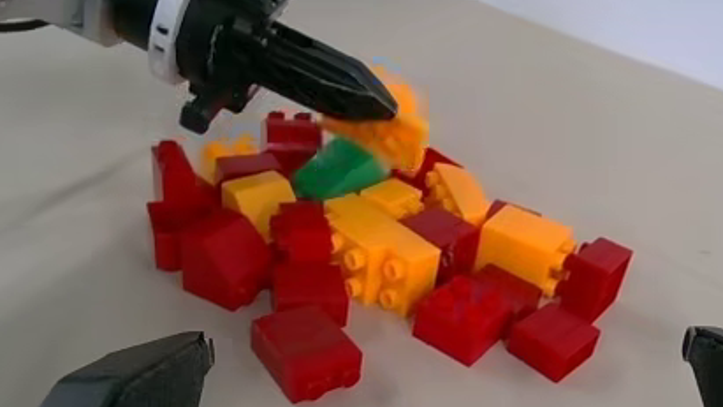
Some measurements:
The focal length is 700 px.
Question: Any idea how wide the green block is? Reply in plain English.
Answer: The green block is approximately 4.2 centimeters in width.

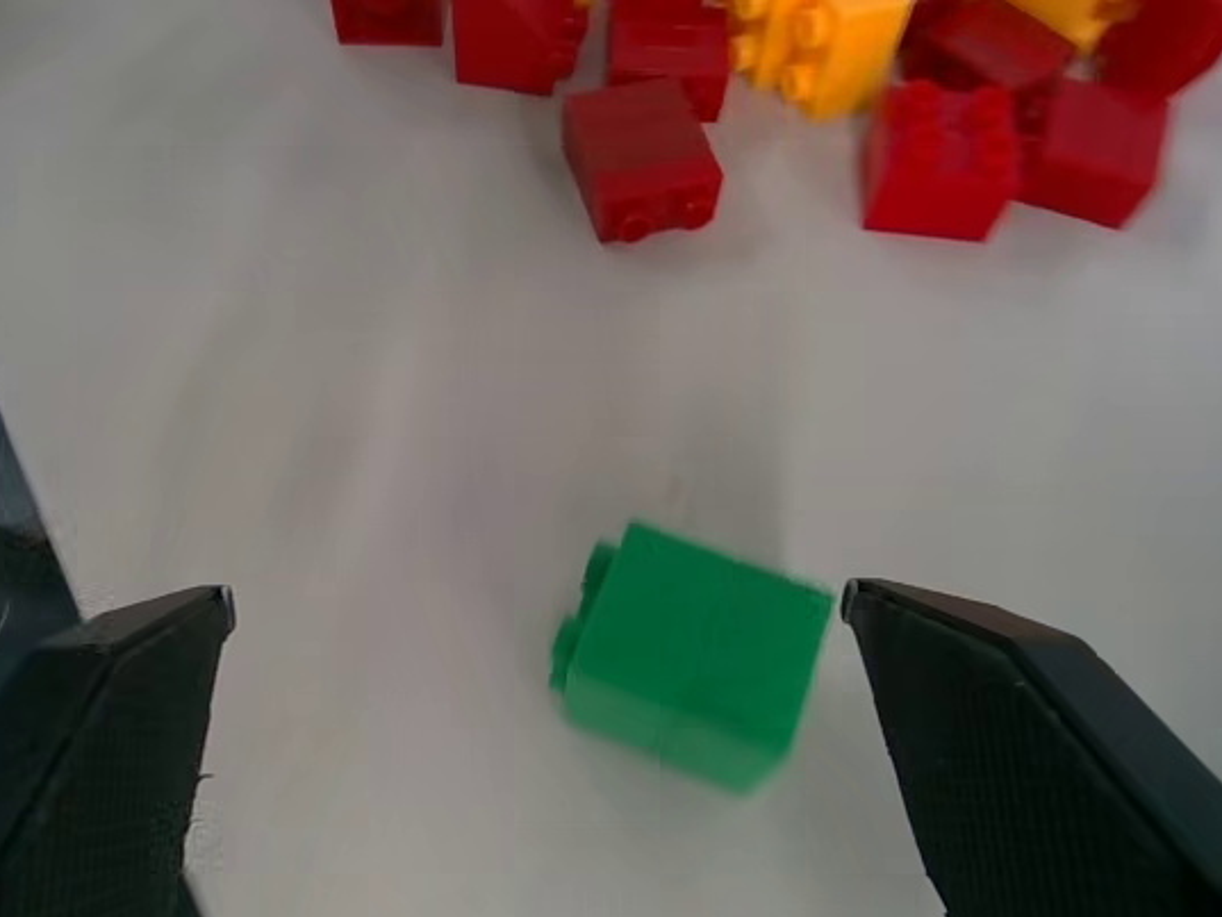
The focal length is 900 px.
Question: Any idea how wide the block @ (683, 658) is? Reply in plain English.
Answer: The block @ (683, 658) is approximately 4.0 centimeters in width.

